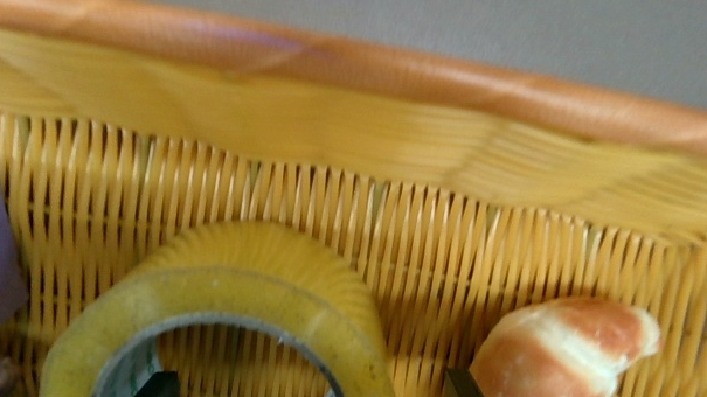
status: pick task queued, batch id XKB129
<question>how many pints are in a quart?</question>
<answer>there are 2 pints in a quart.</answer>
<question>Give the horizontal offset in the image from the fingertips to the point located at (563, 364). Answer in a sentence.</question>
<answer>I'd say 82 mm to the right.</answer>
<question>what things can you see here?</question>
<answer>a wicker basket, a tape roll, a bread-like item, part of something purple, dark gripper tips</answer>
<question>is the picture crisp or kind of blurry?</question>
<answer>kind of blurry</answer>
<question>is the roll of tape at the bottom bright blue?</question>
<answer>no, the roll of tape is yellow.</answer>
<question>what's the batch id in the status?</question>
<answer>XKB129</answer>
